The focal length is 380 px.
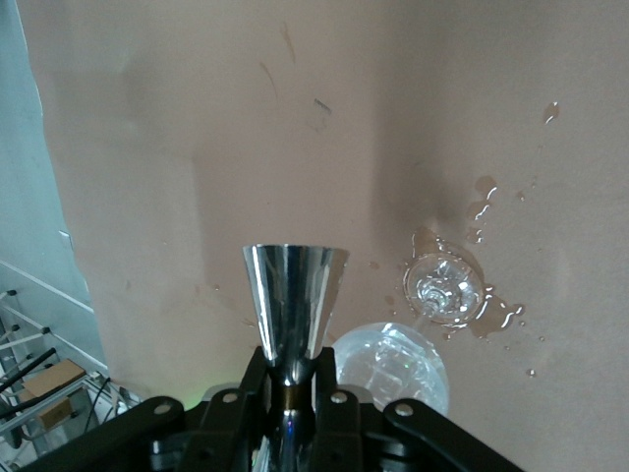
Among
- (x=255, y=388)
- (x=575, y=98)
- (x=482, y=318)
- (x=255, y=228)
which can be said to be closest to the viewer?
(x=255, y=388)

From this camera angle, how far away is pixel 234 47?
0.361 metres

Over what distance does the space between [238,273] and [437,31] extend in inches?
12.86

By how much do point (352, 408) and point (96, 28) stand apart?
532 mm

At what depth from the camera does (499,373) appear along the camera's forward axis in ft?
1.079

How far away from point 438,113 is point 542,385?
0.237 metres

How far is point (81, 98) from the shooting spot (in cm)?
51.3

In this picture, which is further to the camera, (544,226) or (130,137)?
(130,137)

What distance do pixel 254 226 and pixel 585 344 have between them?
320 mm

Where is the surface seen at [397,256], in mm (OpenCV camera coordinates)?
(72, 14, 344)

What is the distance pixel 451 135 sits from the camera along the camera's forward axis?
28.7 centimetres

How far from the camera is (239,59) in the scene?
1.187ft

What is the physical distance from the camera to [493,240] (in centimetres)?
29.6

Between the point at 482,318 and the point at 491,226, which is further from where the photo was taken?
the point at 482,318

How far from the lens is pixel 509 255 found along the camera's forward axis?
29.3 cm

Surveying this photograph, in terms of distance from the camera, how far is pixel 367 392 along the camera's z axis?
12.9 centimetres

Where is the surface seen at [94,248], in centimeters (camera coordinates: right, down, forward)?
(-37.0, 1.3, 62.9)

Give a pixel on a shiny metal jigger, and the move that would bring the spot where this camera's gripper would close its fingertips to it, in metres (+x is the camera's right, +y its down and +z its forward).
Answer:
(292, 308), offset (0.002, -0.039, -0.035)
